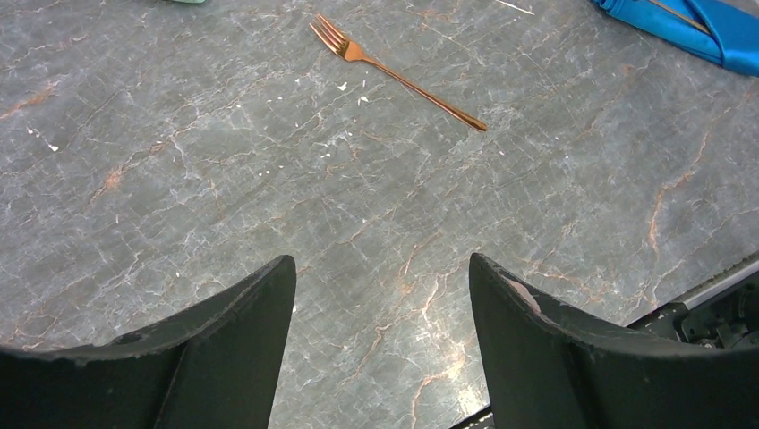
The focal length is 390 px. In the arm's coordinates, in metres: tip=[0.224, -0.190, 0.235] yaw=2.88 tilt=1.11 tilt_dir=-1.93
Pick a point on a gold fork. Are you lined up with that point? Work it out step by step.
Gold fork: at (338, 42)
Going straight down, the gripper lands at: (340, 286)
Error right in the image ≈ -0.007 m
Error up in the image ≈ 0.254 m
Image right, in the arm's axes = (cos(yaw), sin(yaw)) = (cos(2.88), sin(2.88)) = (-0.966, 0.259)
Image up, in the arm's axes = (-sin(yaw), cos(yaw)) = (-0.259, -0.966)
Move = error right * image right + error up * image up = -0.007 * (-0.966, 0.259) + 0.254 * (-0.259, -0.966) = (-0.059, -0.247) m
New position = tip + move = (0.224, -0.190) + (-0.059, -0.247) = (0.165, -0.437) m
Length of the move = sqrt((-0.059)^2 + (-0.247)^2) = 0.254 m
Lined up (within 0.02 m)? 0.254 >= 0.02, so no
